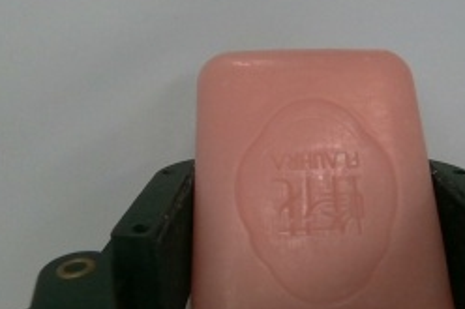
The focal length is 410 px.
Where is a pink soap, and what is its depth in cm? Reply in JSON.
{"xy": [321, 302], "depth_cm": 7.4}
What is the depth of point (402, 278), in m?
0.076
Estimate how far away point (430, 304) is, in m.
0.076
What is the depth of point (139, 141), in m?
0.118
